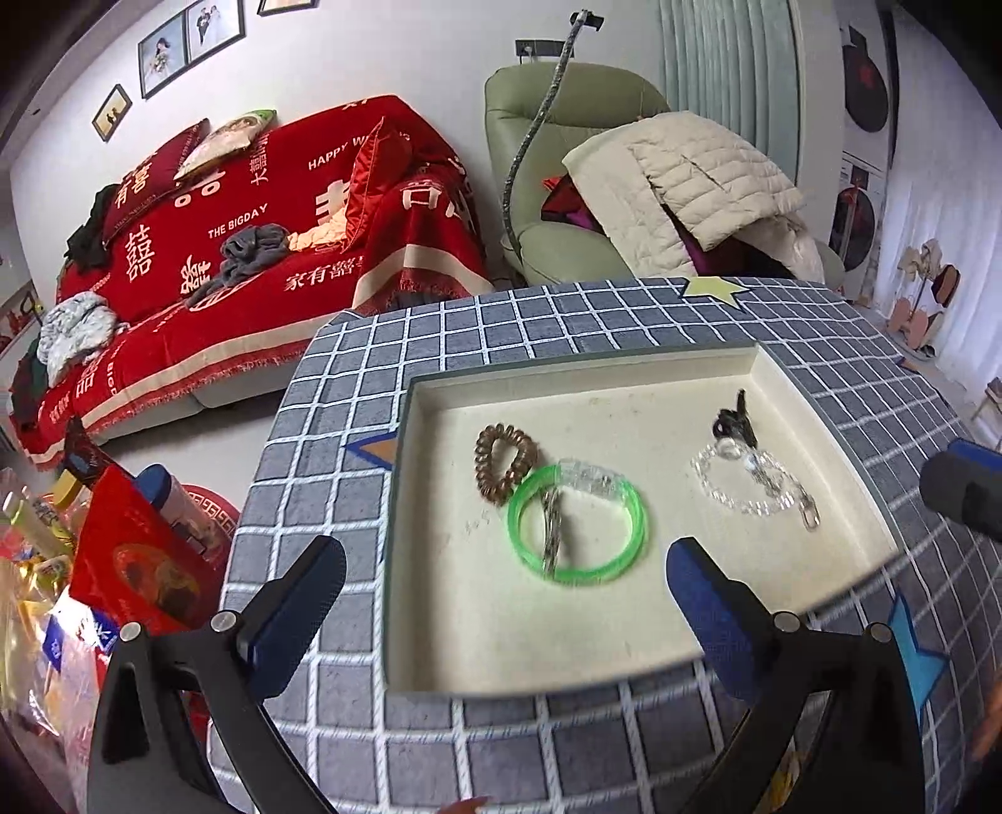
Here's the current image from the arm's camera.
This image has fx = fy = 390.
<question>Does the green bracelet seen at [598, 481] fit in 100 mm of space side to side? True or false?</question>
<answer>True.</answer>
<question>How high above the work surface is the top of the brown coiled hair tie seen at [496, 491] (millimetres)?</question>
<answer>22 mm.</answer>
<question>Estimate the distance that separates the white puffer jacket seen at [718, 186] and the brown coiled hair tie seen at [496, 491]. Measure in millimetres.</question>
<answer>688 mm.</answer>
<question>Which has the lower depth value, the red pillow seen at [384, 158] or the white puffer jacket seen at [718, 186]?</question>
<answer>The white puffer jacket.</answer>
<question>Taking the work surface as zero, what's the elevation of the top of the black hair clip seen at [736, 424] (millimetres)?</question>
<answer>30 mm.</answer>
